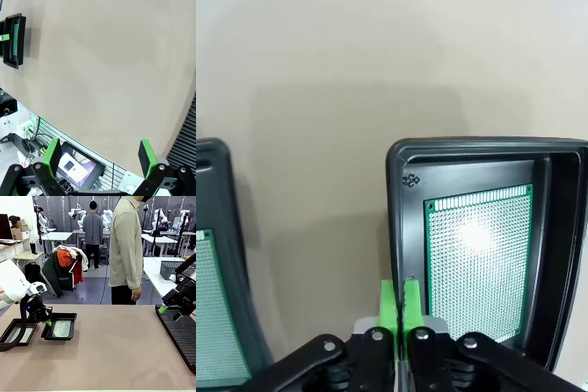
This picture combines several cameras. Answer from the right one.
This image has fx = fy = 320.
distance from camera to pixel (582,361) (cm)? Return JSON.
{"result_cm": 35.7}
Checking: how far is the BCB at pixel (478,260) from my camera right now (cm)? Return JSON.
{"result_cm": 18.7}
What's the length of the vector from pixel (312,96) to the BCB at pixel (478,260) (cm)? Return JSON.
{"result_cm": 14.4}
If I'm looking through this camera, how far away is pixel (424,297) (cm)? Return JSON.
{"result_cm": 18.0}
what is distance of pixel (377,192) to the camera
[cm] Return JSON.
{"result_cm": 20.8}
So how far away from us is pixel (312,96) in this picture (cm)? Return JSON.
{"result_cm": 18.4}
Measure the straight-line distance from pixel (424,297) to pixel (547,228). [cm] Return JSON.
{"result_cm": 9.7}
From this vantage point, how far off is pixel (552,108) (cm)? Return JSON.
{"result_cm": 25.6}
